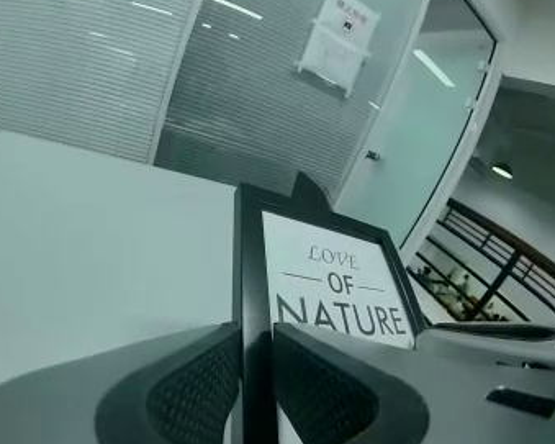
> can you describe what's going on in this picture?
a gripper is reaching toward a black picture frame on a white surface, in what looks like an office. behind it are glass walls with blinds, a glass door and a paper sign taped up. off to the right there's a dark railing and a hanging lamp.
> Give the depth of the surface at (477, 205) relative to the camera. In meters, please. Return JSON.
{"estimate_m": 6.01}
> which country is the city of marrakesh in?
marrakesh is in morocco.
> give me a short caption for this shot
gripper at a framed print in an office
> Which has the larger distance to the camera, the surface at (364, 197) or the paper notice at (334, 40)? Return JSON.
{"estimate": "surface at (364, 197)"}
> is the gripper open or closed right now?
it looks partly open, with a narrow gap between the two fingers.
> Does the surface at (347, 18) appear closer to the camera than the surface at (405, 215) in this picture? Return JSON.
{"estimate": true}
> Checking: how far is the surface at (429, 69) from my camera right now (meters)? Return JSON.
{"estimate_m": 1.68}
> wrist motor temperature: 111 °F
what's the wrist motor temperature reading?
the wrist motor is at 111 °F.
